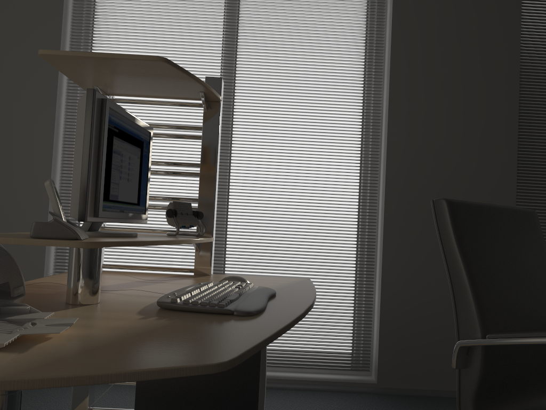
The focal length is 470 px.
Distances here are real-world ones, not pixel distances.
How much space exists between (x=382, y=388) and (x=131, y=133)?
2110mm

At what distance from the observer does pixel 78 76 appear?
1.73 meters

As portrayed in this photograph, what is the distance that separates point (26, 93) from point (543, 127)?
3174 millimetres

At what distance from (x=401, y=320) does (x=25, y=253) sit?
227 centimetres

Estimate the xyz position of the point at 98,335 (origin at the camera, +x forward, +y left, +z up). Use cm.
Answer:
(87, 32, -24)

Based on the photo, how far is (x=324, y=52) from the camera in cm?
307

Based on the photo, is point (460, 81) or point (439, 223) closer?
point (439, 223)

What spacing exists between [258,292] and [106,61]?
0.90m

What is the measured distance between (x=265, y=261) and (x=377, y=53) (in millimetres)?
1479

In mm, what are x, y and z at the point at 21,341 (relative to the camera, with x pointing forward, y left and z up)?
(798, 424, -231)

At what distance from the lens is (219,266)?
289 centimetres

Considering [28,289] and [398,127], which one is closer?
[28,289]

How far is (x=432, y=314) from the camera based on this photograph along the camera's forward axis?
2.83 meters

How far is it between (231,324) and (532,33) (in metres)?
2.94

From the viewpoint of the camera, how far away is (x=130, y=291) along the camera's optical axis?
1.41m

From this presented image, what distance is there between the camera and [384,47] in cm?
303

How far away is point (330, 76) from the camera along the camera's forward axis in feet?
9.75

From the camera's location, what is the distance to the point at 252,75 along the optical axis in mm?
2964

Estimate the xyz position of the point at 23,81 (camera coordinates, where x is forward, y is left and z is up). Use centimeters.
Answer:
(284, 150, 74)

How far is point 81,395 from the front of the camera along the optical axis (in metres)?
1.93

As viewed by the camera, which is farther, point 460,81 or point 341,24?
point 341,24

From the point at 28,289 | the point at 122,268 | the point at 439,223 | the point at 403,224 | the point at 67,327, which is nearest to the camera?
the point at 67,327

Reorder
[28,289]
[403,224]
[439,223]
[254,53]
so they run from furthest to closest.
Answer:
1. [254,53]
2. [403,224]
3. [28,289]
4. [439,223]
